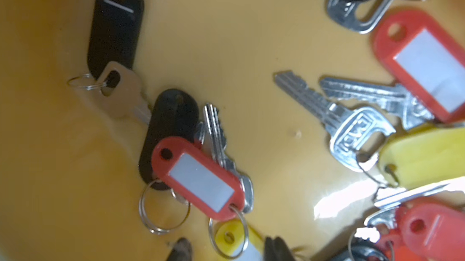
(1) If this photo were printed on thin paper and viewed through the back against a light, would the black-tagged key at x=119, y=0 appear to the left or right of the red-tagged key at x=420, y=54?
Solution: right
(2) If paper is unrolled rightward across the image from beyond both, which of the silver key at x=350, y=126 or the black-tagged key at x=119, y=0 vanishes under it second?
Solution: the silver key
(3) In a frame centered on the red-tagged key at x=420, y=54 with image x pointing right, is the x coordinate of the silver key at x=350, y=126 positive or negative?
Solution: negative
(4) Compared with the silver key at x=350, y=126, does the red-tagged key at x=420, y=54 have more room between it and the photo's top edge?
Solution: no
